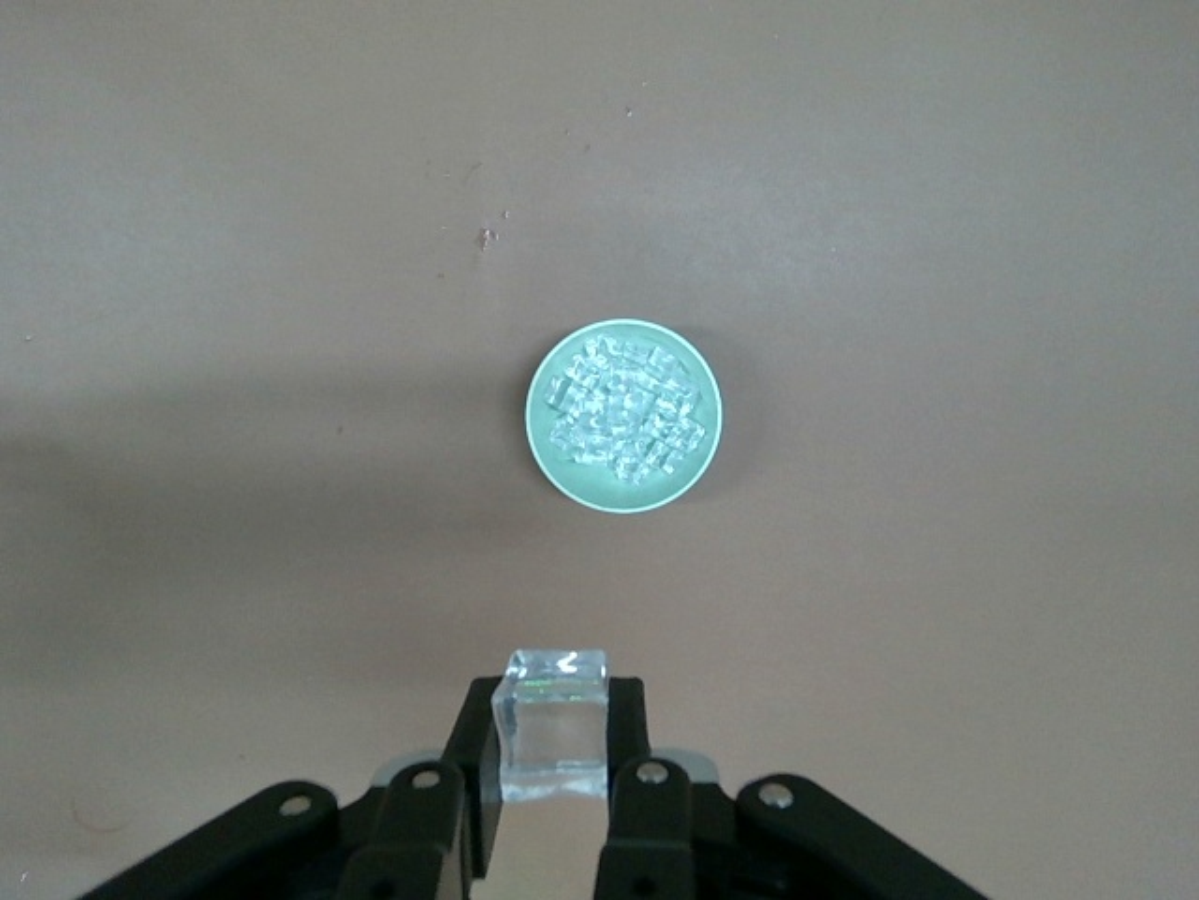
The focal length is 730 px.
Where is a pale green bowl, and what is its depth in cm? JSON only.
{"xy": [592, 486], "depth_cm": 52.3}
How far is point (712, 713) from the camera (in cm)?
59.7
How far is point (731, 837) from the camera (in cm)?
10.7
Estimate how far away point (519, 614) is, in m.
0.582
